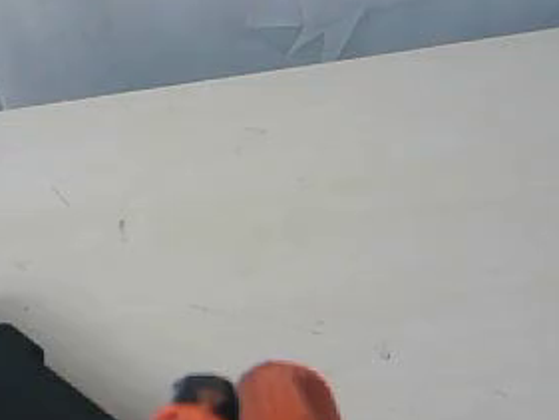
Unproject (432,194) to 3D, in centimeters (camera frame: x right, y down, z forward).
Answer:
(8.2, -0.9, 53.1)

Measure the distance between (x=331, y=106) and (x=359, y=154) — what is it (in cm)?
6.9

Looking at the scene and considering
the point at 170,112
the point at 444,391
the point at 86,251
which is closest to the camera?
the point at 444,391

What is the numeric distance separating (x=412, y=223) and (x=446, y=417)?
0.14 m

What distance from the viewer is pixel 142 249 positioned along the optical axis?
0.52 meters

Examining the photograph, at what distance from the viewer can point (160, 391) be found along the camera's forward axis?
0.42 metres

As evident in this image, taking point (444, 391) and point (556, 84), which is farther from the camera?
point (556, 84)

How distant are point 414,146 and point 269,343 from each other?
0.19 meters

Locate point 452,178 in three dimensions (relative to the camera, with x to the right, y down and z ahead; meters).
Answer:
(0.095, -0.018, 0.542)

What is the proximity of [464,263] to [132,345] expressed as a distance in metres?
0.16

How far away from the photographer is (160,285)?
488 millimetres

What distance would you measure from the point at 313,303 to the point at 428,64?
0.27 meters

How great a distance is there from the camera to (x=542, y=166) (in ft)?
1.78

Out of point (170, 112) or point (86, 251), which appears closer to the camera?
point (86, 251)

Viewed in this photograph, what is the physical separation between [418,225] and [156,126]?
0.21 metres

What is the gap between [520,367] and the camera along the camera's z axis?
409 mm

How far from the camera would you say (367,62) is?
0.69m

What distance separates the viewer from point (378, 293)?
18.17 inches

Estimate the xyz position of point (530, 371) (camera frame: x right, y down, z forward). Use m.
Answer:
(0.102, 0.065, 0.406)

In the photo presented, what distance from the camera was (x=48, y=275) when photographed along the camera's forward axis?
1.664ft

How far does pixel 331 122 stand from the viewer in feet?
2.03

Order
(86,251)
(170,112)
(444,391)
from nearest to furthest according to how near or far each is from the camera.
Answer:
(444,391) < (86,251) < (170,112)

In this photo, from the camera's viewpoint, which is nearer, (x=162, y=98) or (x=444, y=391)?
(x=444, y=391)
